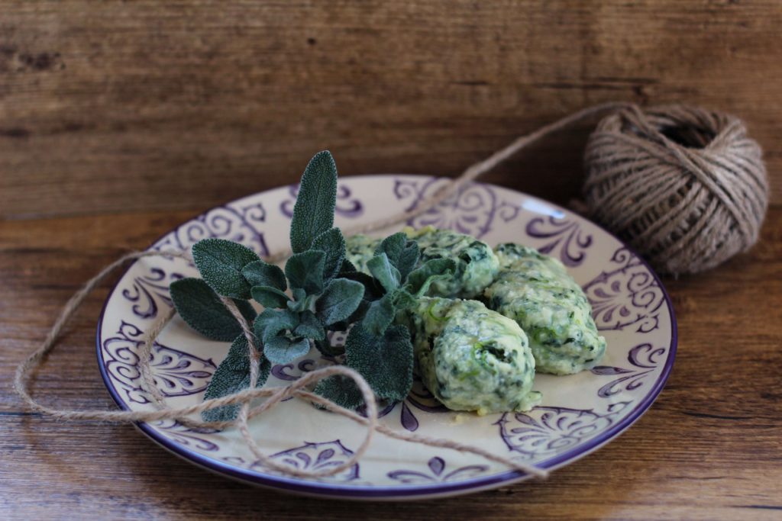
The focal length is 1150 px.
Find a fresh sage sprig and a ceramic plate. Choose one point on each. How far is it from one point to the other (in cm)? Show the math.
Fresh sage sprig: pixel (308, 301), depth ≈ 49.3 cm
Ceramic plate: pixel (335, 436), depth ≈ 47.6 cm
Offset across the image ≈ 5.7 cm
Depth offset = 49.3 - 47.6 = 1.7 cm
Total distance = √(offset across the image² + depth offset²) = √(5.7² + 1.7²) = 5.9 cm
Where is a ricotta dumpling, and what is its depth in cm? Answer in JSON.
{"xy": [440, 248], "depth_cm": 53.0}
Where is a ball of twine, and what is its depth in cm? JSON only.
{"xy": [677, 185], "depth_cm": 56.3}
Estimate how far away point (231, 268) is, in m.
0.503
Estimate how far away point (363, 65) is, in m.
0.634
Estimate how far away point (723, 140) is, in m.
0.571
